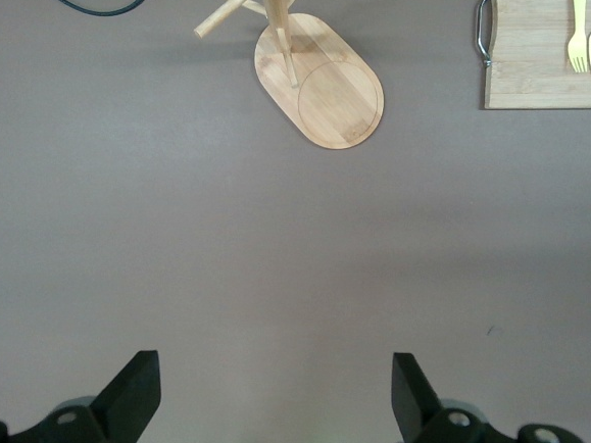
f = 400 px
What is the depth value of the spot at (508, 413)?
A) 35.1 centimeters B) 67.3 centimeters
B
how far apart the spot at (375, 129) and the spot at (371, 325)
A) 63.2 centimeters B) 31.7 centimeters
B
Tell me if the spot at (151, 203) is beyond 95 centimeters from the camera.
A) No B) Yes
A
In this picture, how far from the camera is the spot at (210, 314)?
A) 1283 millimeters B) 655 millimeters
B
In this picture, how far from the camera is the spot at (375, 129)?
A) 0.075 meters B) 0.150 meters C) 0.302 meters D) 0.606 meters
D
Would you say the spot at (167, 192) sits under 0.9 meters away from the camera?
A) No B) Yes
B
